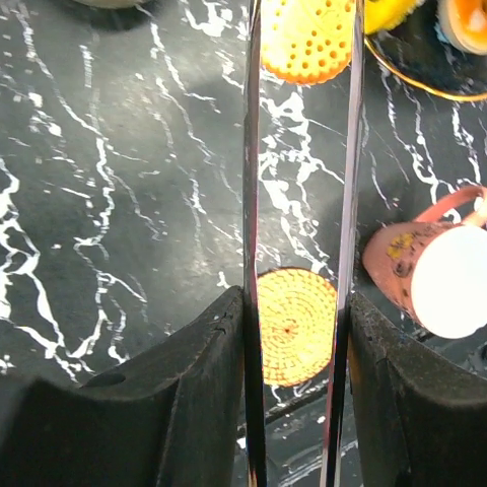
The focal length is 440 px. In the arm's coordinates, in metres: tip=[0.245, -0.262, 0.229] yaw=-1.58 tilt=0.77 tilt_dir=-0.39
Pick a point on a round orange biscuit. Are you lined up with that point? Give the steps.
Round orange biscuit: pixel (306, 42)
Spot straight below the gripper: (207, 224)
Error right in the image ≈ 0.007 m
Error up in the image ≈ 0.085 m
Image right, in the arm's axes = (cos(yaw), sin(yaw)) = (cos(-1.58), sin(-1.58)) = (-0.009, -1.000)
Image up, in the arm's axes = (-sin(yaw), cos(yaw)) = (1.000, -0.009)
Move = error right × image right + error up × image up = 0.007 × (-0.009, -1.000) + 0.085 × (1.000, -0.009) = (0.085, -0.008) m
Goal = tip + move = (0.245, -0.262) + (0.085, -0.008) = (0.330, -0.270) m
Length of the move = √(0.085² + (-0.008)²) = 0.085 m
Lined up (within 0.02 m)? 0.085 ≥ 0.02, so no
